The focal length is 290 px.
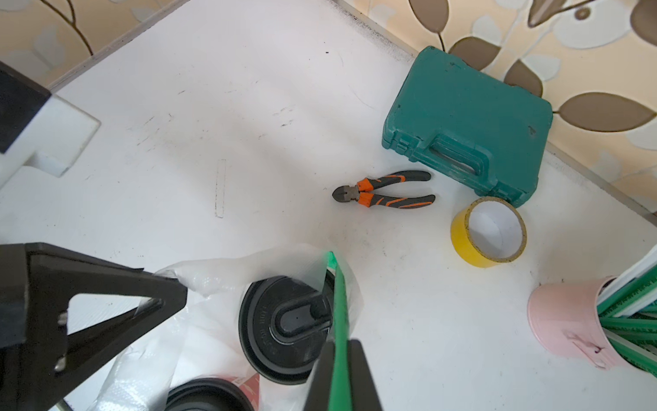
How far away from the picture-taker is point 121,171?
45.6 cm

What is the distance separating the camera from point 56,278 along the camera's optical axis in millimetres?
157

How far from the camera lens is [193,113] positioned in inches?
19.42

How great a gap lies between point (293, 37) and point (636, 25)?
0.511 metres

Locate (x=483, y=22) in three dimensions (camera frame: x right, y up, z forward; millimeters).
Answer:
(255, 280, 455)

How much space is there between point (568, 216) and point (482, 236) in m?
0.157

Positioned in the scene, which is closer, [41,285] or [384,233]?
[41,285]

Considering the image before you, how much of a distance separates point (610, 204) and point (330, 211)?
47.5 cm

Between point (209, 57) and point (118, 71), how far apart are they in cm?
15.3

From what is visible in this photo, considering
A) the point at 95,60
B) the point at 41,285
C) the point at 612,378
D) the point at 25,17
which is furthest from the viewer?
the point at 95,60

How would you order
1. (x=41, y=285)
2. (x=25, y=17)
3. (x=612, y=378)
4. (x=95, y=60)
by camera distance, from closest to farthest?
1. (x=41, y=285)
2. (x=612, y=378)
3. (x=25, y=17)
4. (x=95, y=60)

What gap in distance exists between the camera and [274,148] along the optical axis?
47.9 centimetres

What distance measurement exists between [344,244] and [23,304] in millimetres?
339

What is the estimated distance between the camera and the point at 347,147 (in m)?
0.486

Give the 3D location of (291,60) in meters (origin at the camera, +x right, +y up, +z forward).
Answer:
(-0.068, 0.253, 0.538)

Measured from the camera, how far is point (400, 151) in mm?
464

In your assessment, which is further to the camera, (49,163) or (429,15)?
(429,15)

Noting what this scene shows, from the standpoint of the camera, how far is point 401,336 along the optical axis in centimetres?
40.1

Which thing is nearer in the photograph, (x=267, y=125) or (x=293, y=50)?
(x=267, y=125)

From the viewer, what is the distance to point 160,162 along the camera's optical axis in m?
0.463

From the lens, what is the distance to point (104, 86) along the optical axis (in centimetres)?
50.3

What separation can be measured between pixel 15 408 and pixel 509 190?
513 millimetres

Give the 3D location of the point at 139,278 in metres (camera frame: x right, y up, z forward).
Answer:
(-0.121, -0.043, 0.194)
